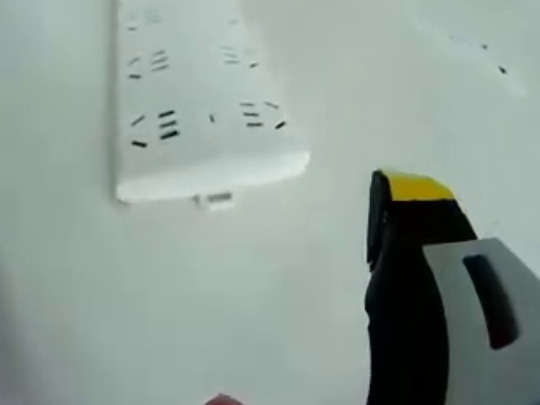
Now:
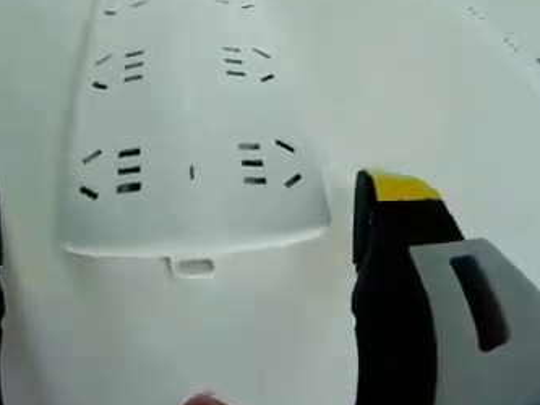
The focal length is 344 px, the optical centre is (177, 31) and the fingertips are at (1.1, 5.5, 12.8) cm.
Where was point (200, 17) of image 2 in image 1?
[198, 41]
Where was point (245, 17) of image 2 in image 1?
[234, 41]
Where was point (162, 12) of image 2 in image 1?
[168, 38]
